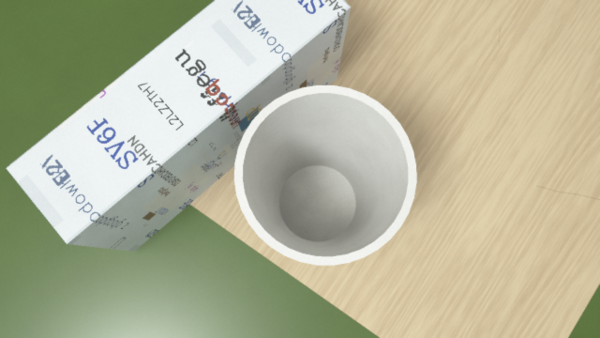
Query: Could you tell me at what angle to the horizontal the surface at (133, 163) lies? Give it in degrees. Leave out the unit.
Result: 0
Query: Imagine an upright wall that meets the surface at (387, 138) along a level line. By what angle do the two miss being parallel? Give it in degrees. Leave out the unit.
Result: 6
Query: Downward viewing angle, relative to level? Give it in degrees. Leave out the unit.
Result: 80
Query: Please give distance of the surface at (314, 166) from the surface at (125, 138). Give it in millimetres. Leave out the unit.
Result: 114
